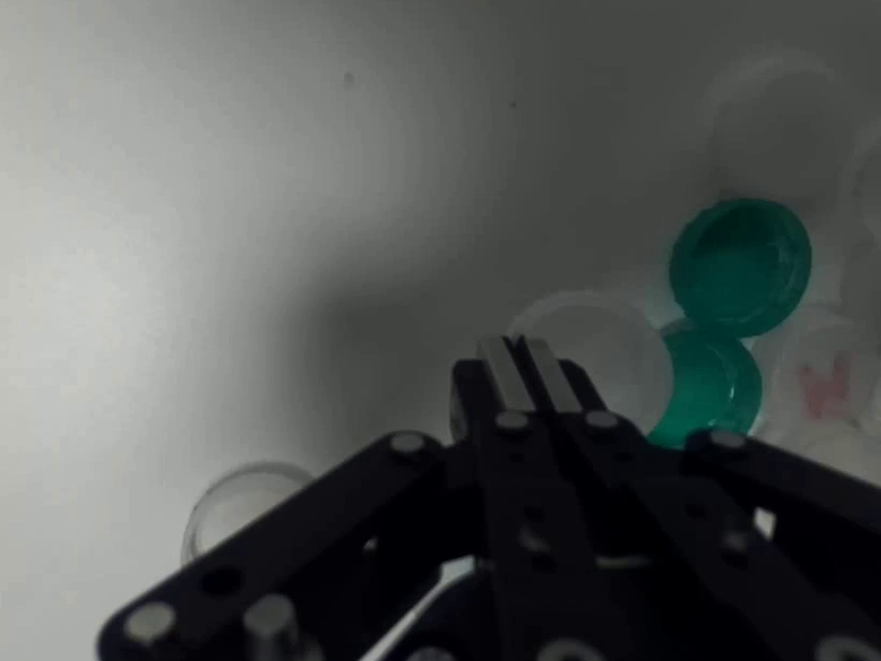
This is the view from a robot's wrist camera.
### Please work out how wide the green cap at <742, 249> is. I need it in m.
0.042 m

### The green cap at <742, 249> is how far from the camera, in m?
0.221 m

